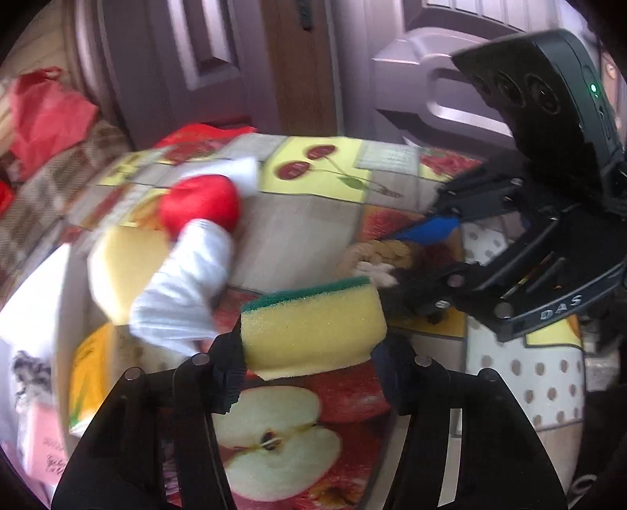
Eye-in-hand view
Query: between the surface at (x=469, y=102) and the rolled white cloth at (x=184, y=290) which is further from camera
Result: surface at (x=469, y=102)
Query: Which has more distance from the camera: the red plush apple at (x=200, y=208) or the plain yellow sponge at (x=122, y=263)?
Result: red plush apple
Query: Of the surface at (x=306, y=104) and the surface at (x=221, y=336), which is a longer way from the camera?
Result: surface at (x=306, y=104)
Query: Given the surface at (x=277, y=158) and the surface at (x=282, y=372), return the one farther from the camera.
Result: surface at (x=277, y=158)
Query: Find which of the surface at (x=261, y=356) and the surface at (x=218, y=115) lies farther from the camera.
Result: surface at (x=218, y=115)
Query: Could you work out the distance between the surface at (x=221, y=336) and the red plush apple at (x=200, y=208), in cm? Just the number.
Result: 10.1
